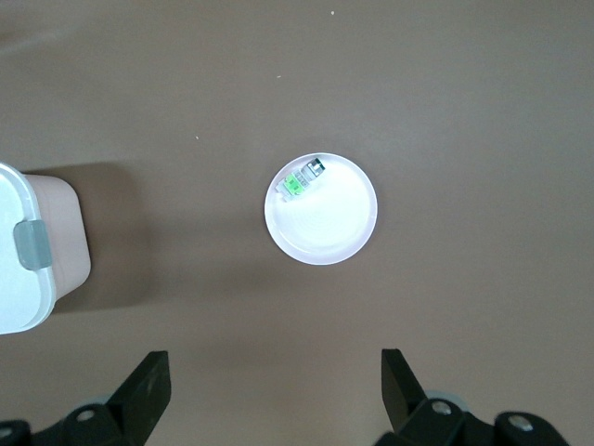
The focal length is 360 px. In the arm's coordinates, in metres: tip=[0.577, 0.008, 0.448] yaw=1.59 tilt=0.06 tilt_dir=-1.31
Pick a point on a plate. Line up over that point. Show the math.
Plate: at (322, 227)
Going straight down, the gripper lands at: (306, 225)
Offset right in the picture ≈ 0.027 m
Offset up in the picture ≈ -0.004 m
Picture right, in the arm's axes = (cos(yaw), sin(yaw)) = (cos(1.59), sin(1.59)) = (-0.019, 1.000)
Picture up, in the arm's axes = (-sin(yaw), cos(yaw)) = (-1.000, -0.019)
Move = offset right * picture right + offset up * picture up = 0.027 * (-0.019, 1.000) + (-0.004) * (-1.000, -0.019) = (0.003, 0.027) m
New position = tip + move = (0.577, 0.008) + (0.003, 0.027) = (0.580, 0.035) m
Distance to move = sqrt(0.003^2 + 0.027^2) = 0.027 m
Lined up to begin with (within 0.02 m)? 0.027 >= 0.02, so no
